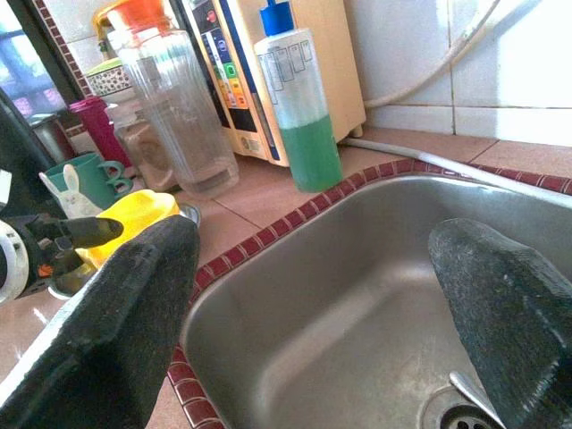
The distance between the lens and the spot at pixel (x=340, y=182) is 16.6 inches.
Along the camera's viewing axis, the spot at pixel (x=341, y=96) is 18.5 inches out.
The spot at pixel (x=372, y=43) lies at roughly 18.7 inches from the camera.
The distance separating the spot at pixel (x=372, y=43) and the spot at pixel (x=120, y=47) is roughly 12.6 inches.
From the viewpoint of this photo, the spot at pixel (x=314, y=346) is 16.0 inches away.
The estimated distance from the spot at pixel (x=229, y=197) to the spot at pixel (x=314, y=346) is 8.5 inches.
